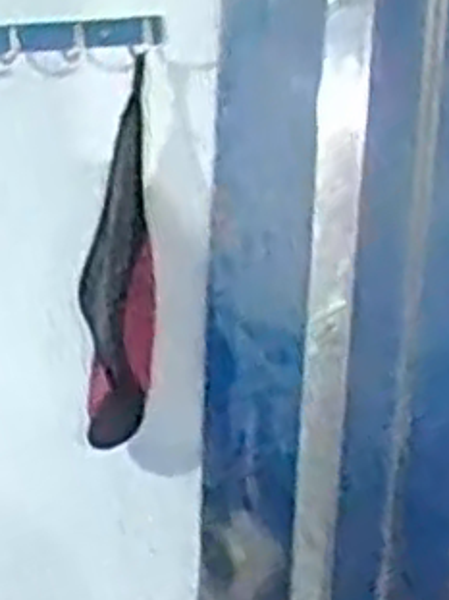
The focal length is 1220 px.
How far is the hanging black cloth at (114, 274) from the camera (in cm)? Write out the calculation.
Edge pixels: (141, 52), (101, 450)
Physical size ≈ 38.3 cm
Apparent size = √((141 − 101)² + (450 − 52)²) = 400 px
Depth = focal length × physical size / apparent size = 1220 × 38.3 / 400 = 116.8 cm
